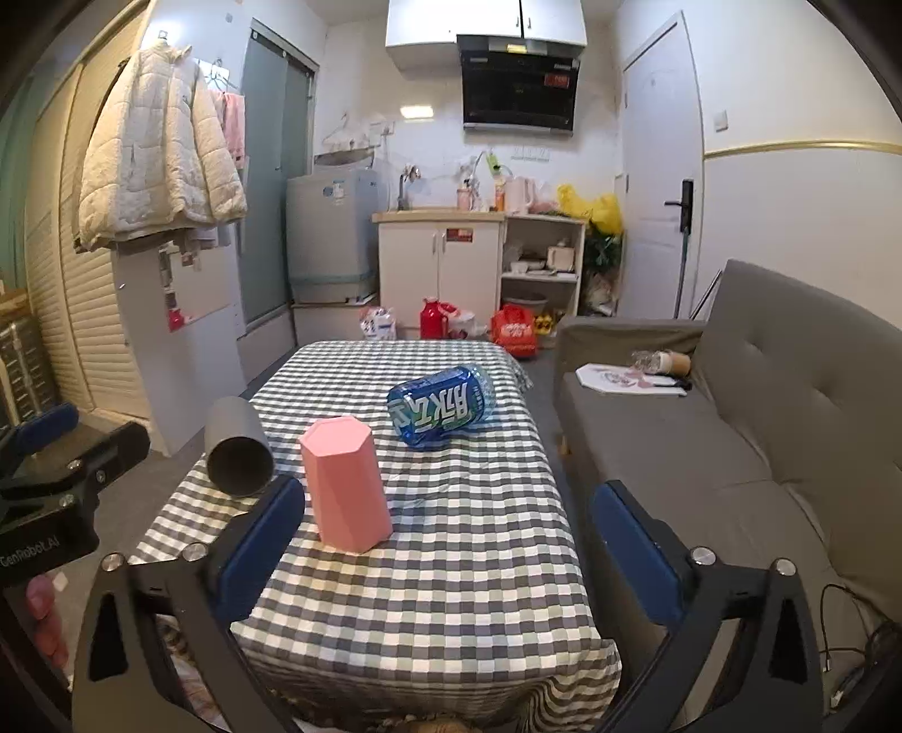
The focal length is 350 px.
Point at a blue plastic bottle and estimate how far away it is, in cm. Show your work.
Pixel: (443, 406)
Edge pixels: (392, 424), (495, 392)
Apparent size = √((495 - 392)² + (424 - 392)²) = 108 px
True size ≈ 12.3 cm
Depth = focal length × true size / apparent size = 350 × 12.3 / 108 = 39.9 cm
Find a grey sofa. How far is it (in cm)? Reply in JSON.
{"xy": [733, 438], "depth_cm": 69.4}
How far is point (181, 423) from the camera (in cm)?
110.0
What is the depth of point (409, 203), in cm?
213.4
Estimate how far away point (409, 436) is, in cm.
37.1
